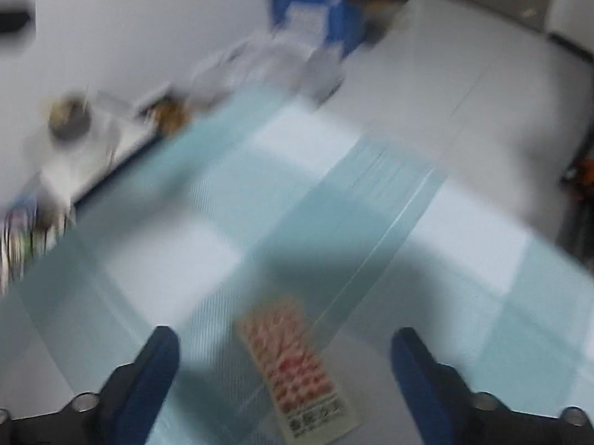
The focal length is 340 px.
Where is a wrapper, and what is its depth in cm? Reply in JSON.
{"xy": [296, 386], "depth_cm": 15.2}
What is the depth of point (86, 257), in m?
0.206
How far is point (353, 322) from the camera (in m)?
0.170
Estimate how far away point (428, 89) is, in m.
0.938
